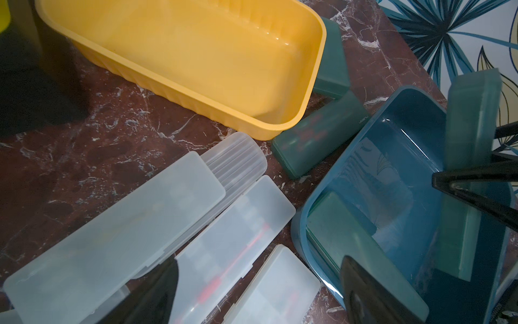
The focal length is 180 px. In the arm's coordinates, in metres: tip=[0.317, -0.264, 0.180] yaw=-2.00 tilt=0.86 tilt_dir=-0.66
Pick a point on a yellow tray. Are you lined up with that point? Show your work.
Yellow tray: at (229, 57)
Where the gripper would land if lowered vertically: (229, 246)
Error right in the image ~ -0.015 m
Error up in the image ~ 0.297 m
Image right, in the arm's axes = (cos(yaw), sin(yaw)) = (cos(-2.00), sin(-2.00)) = (-0.416, -0.909)
Image up, in the arm's axes = (-sin(yaw), cos(yaw)) = (0.909, -0.416)
Move = error right * image right + error up * image up = -0.015 * (-0.416, -0.909) + 0.297 * (0.909, -0.416) = (0.276, -0.110) m
New position = tip + move = (0.317, -0.264) + (0.276, -0.110) = (0.593, -0.374) m
Distance to move = sqrt(0.276**2 + (-0.110)**2) = 0.297 m
Lined up (within 0.02 m)? 0.297 >= 0.02, so no
